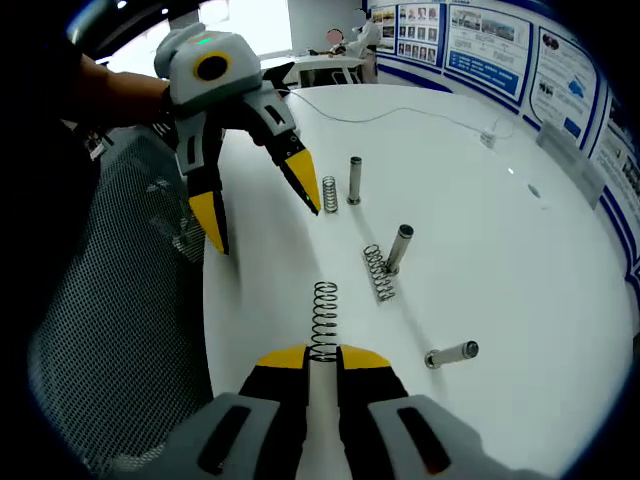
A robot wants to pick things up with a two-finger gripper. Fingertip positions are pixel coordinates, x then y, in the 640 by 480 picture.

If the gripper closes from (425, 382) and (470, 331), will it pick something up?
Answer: Yes

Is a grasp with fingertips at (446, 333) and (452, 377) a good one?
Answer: Yes

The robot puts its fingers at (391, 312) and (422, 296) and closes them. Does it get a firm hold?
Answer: No

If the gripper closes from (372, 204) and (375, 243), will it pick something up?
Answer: No

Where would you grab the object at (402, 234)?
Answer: [[384, 259], [409, 247]]

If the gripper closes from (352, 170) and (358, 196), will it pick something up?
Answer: Yes

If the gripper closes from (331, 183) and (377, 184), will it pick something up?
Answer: Yes

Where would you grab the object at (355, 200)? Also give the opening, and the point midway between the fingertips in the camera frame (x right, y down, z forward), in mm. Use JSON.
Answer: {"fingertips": [[340, 184], [368, 180]], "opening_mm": 32, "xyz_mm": [33, -70, 220]}

